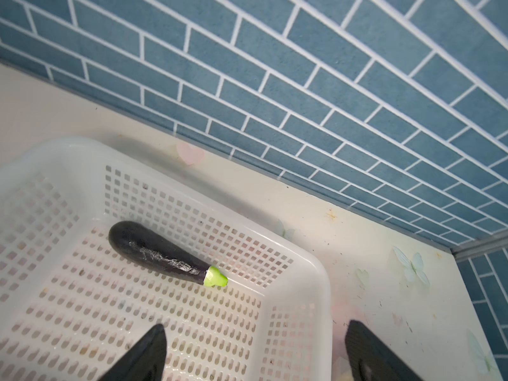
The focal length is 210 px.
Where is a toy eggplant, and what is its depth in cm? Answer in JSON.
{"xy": [157, 252], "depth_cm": 26.6}
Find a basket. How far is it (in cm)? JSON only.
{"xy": [289, 337], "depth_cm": 26.8}
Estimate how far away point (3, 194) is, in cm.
17.9
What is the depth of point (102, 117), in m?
0.36
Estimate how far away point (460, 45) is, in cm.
27.2
